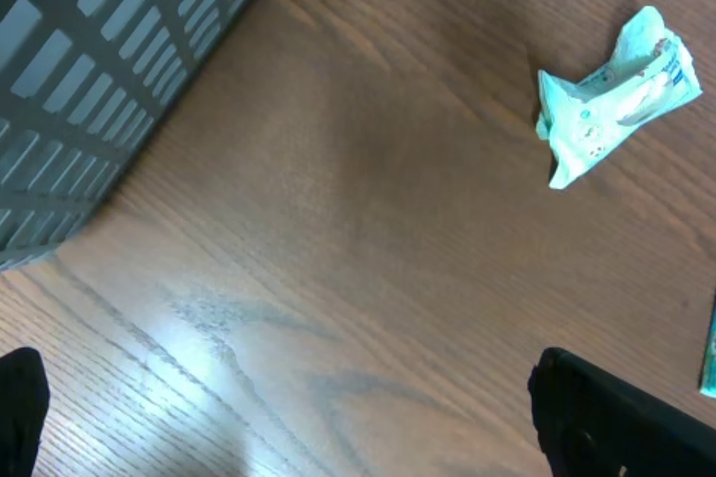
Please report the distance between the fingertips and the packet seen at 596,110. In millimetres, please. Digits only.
303
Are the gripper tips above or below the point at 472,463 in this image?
above
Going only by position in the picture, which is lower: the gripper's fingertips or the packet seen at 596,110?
the gripper's fingertips
